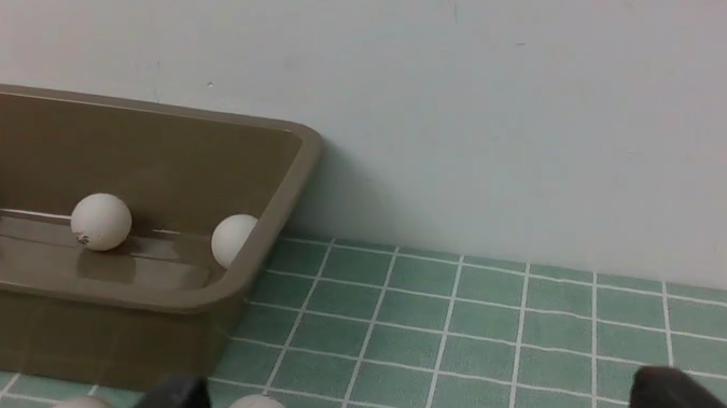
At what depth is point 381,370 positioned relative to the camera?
60.2 centimetres

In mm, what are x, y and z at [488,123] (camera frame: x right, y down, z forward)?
(85, -55, 658)

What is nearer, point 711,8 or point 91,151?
point 711,8

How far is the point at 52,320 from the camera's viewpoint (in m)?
0.543

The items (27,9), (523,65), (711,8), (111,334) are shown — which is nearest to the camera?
(111,334)

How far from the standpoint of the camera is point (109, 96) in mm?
705

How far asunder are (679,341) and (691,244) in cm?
7.8

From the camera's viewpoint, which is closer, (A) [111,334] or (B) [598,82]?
(A) [111,334]

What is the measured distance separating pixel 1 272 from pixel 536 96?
344 millimetres

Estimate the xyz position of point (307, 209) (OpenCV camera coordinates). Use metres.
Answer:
(-0.042, 0.004, 0.726)

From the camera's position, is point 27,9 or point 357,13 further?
point 27,9

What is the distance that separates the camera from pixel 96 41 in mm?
687

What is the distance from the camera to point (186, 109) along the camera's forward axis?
27.30 inches

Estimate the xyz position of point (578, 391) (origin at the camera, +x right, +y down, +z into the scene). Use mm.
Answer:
(131, 114, 591)

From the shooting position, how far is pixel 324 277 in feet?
2.261

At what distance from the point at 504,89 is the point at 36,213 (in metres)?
0.361

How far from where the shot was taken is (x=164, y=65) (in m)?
0.685

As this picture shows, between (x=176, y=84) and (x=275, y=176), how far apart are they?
0.095 metres

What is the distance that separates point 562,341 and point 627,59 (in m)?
0.186

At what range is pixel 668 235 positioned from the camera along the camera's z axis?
2.222 feet

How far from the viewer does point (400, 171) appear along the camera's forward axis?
69.2 centimetres

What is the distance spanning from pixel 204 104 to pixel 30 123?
0.126 meters

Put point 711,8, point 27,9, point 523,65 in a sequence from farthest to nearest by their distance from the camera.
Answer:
point 27,9, point 523,65, point 711,8
